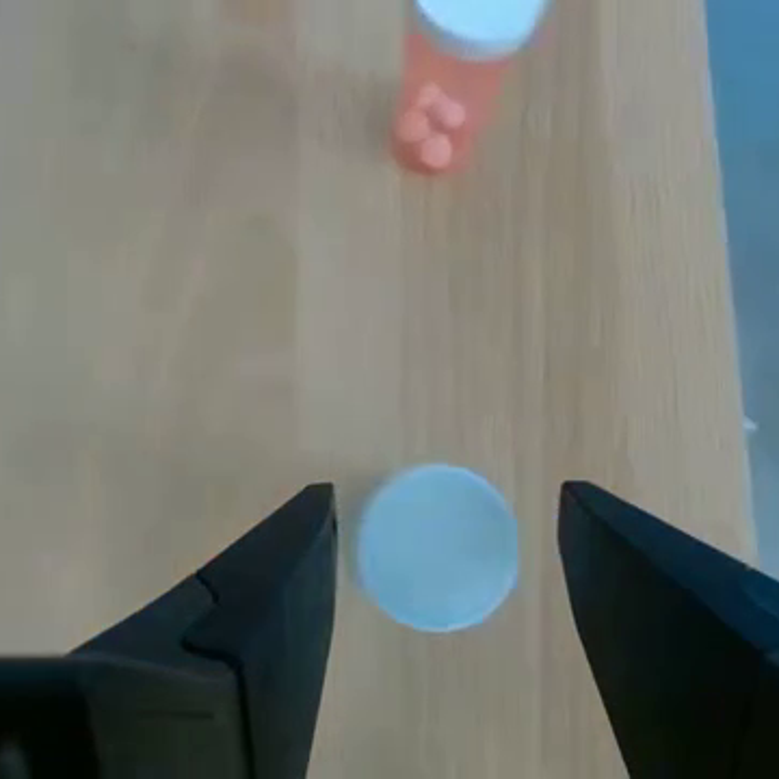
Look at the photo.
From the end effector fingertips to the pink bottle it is eight centimetres.
